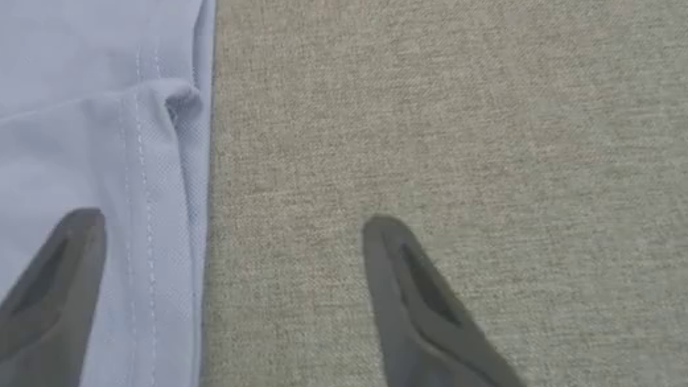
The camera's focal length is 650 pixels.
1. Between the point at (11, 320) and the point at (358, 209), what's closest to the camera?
the point at (11, 320)
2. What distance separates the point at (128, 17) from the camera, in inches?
8.4 inches
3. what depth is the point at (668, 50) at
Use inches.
7.7 inches
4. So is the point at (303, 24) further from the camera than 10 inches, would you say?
nope
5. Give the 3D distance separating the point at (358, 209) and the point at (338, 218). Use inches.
0.2 inches
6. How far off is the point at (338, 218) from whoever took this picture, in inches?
6.9 inches
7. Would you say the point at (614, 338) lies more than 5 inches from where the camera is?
yep
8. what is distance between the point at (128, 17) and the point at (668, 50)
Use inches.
6.4 inches
